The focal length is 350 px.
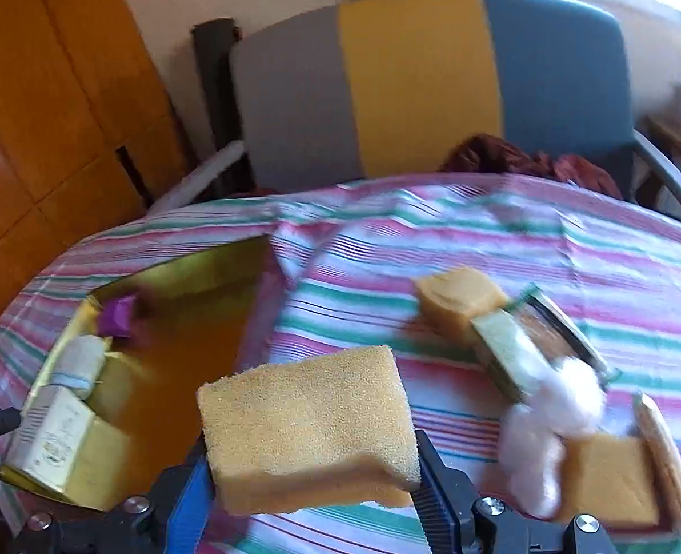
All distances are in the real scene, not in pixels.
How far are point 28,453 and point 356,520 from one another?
0.965 ft

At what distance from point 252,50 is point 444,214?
88.3 centimetres

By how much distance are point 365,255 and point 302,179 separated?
742 mm

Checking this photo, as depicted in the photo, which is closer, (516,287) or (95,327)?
(516,287)

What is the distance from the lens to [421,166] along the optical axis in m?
0.893

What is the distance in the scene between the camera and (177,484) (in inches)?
2.82

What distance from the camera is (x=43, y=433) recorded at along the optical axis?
0.215 m

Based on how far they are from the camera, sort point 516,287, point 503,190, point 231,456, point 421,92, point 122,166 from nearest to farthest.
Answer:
point 231,456 < point 516,287 < point 503,190 < point 421,92 < point 122,166

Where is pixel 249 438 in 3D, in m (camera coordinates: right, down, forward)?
(-0.028, 0.049, 0.097)

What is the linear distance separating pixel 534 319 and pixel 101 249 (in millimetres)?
803

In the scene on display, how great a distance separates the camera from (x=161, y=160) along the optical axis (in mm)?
1292

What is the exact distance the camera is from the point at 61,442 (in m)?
0.228

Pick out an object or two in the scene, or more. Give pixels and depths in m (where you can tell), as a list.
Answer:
- yellow sponge (308, 429): 0.099 m
- gold tray (245, 305)
- white bag (556, 424): 0.147 m

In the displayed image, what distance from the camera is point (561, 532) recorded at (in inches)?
2.24

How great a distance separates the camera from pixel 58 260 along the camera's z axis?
740mm

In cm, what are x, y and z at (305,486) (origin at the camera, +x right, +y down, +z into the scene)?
(-1.0, 6.1, 9.0)

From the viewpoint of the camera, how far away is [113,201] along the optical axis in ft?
3.626

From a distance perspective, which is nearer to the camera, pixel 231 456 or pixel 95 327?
pixel 231 456
